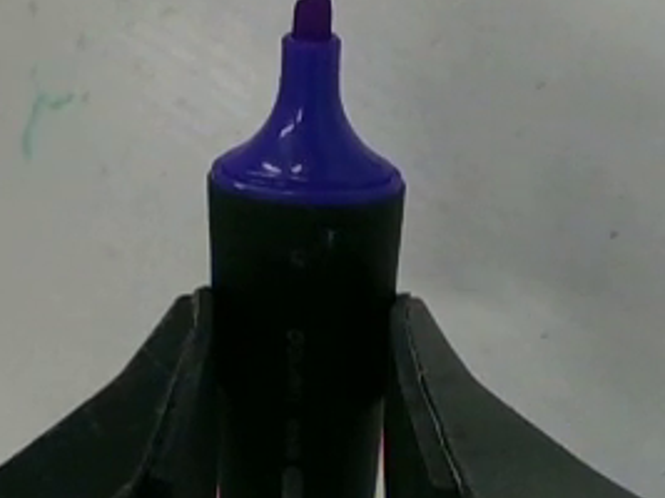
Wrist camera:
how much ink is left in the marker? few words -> Can't tell from the photo
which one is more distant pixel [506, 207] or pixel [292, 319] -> pixel [506, 207]
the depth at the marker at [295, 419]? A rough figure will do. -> ~145 millimetres
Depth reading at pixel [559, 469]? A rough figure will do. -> ~88 millimetres
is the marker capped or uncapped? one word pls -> Uncapped
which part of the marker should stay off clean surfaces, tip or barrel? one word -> Tip
